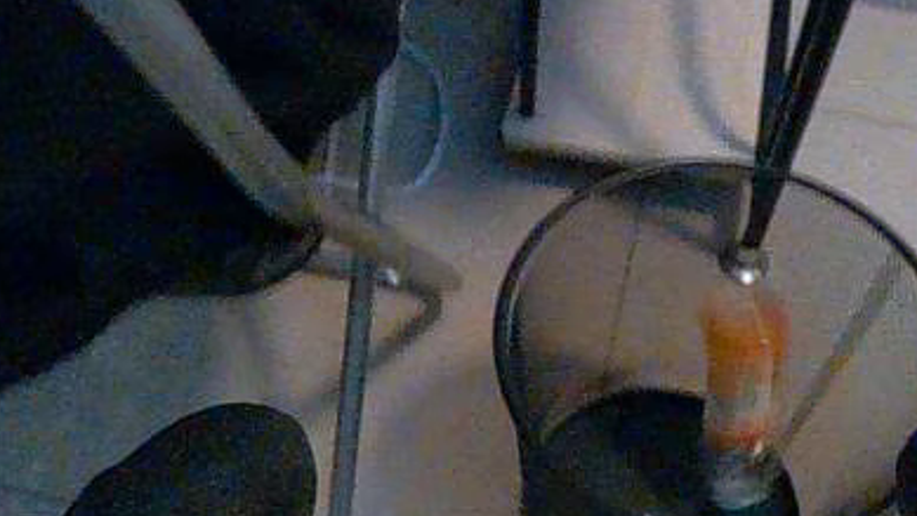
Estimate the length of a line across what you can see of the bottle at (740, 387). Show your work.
Real size: about 5.0 cm
Opposite edges: (708, 387), (781, 387)
Size in pixels = 781 - 708 = 73 px
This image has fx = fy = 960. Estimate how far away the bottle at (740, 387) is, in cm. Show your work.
Distance from the camera = focal length * real size / size in pixels = 960 * 5.0 / 73 = 65.8 cm
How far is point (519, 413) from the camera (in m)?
0.516
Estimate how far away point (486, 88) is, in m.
0.904
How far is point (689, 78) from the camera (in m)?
0.824
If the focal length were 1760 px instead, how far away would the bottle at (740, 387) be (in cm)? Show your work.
Distance from the camera = focal length * real size / size in pixels = 1760 * 5.0 / 73 = 120.5 cm
